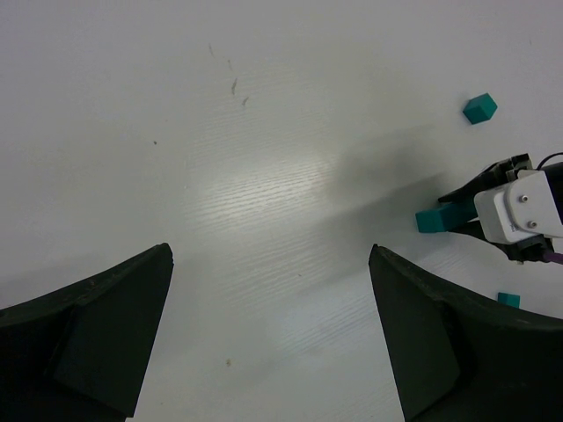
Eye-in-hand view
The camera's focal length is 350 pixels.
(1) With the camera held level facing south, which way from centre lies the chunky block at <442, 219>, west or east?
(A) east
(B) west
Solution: B
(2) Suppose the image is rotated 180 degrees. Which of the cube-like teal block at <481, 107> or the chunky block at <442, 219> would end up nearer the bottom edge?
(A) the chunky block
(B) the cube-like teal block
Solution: B
